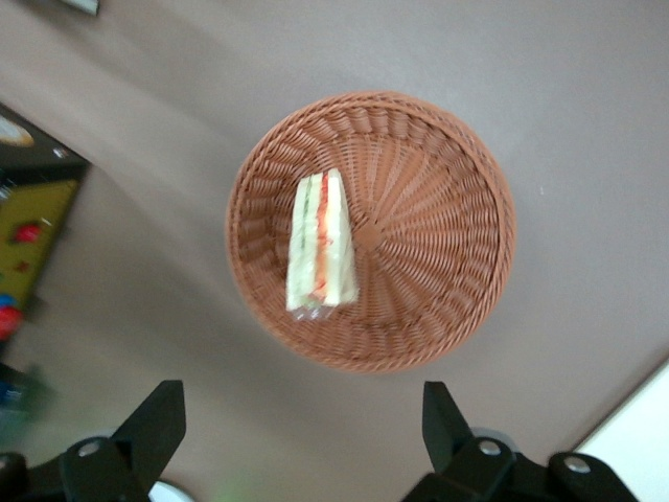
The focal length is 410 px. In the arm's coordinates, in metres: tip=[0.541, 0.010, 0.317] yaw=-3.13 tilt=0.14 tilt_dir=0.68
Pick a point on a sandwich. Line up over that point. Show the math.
Sandwich: pixel (321, 243)
Spot straight below the gripper: (349, 249)
Gap right in the image ≈ -0.025 m
Gap up in the image ≈ 0.009 m
Image right, in the arm's axes = (cos(yaw), sin(yaw)) = (cos(-3.13), sin(-3.13)) = (-1.000, -0.012)
Image up, in the arm's axes = (-sin(yaw), cos(yaw)) = (0.012, -1.000)
Move = gap right × image right + gap up × image up = -0.025 × (-1.000, -0.012) + 0.009 × (0.012, -1.000) = (0.025, -0.009) m
New position = tip + move = (0.541, 0.010) + (0.025, -0.009) = (0.566, 0.001) m
Length of the move = √(0.025² + (-0.009)²) = 0.027 m
Lined up before the move (within 0.02 m)? 0.027 ≥ 0.02, so no
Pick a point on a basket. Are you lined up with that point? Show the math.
Basket: pixel (440, 220)
Spot straight below the gripper: (349, 249)
Gap right in the image ≈ 0.094 m
Gap up in the image ≈ 0.020 m
Image right, in the arm's axes = (cos(yaw), sin(yaw)) = (cos(-3.13), sin(-3.13)) = (-1.000, -0.012)
Image up, in the arm's axes = (-sin(yaw), cos(yaw)) = (0.012, -1.000)
Move = gap right × image right + gap up × image up = 0.094 × (-1.000, -0.012) + 0.020 × (0.012, -1.000) = (-0.094, -0.021) m
New position = tip + move = (0.541, 0.010) + (-0.094, -0.021) = (0.447, -0.011) m
Length of the move = √((-0.094)² + (-0.021)²) = 0.096 m
Lined up (within 0.02 m)? 0.096 ≥ 0.02, so no
